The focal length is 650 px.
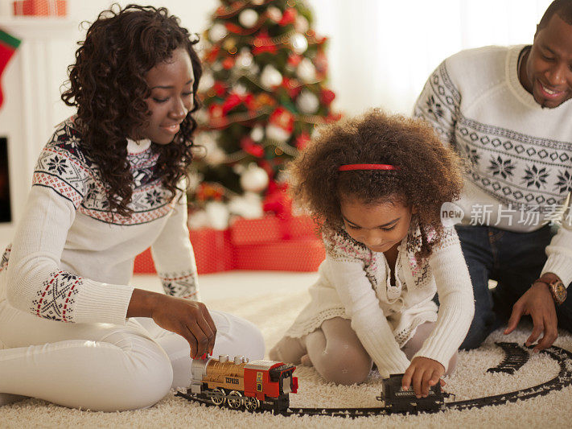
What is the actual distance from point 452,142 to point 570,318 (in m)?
0.52

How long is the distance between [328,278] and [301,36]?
213 centimetres

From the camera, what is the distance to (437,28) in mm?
3271

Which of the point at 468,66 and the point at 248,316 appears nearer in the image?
the point at 468,66

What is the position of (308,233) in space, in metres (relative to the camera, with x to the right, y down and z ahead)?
(0.11, 0.09, 3.25)

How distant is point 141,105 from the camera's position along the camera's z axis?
118cm

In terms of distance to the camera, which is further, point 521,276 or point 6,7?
point 6,7

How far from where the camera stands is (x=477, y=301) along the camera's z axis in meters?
1.56

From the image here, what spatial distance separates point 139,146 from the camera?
128cm

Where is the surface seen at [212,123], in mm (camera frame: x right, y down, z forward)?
(-370, -460, 3280)

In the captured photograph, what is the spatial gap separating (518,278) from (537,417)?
67 centimetres

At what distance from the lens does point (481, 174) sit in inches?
60.9

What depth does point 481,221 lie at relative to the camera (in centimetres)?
161

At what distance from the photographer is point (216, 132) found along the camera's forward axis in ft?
10.9

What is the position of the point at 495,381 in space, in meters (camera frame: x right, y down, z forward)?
(0.40, 0.32, 1.24)

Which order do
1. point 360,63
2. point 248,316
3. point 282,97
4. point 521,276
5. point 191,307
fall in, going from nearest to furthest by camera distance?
point 191,307, point 521,276, point 248,316, point 282,97, point 360,63

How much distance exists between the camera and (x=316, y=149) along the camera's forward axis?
1.22 m

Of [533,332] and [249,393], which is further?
[533,332]

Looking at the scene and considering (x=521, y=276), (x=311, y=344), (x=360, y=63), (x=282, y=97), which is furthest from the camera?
(x=360, y=63)

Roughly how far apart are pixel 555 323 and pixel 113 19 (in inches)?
43.2

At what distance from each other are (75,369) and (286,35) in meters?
2.49

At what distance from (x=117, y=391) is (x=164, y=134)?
0.48 m

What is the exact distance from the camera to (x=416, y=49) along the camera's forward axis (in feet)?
11.3
